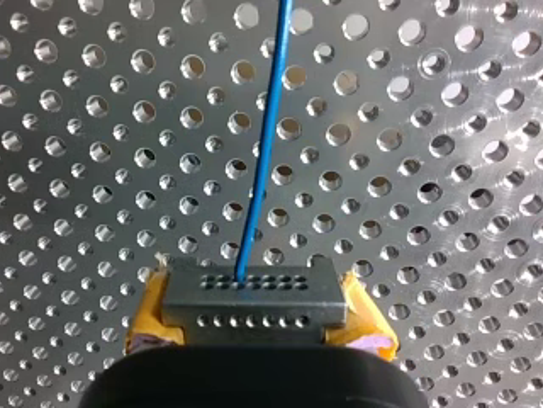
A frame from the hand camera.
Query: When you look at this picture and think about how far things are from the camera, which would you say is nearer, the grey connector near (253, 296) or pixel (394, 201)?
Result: The grey connector near (253, 296) is closer to the camera.
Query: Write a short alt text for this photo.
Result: A gripper holds a grey connector with a blue wire above a perforated metal surface.
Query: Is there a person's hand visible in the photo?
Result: No, no hand is visible.
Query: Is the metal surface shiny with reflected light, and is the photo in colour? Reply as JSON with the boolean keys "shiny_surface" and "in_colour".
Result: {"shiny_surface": true, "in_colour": true}
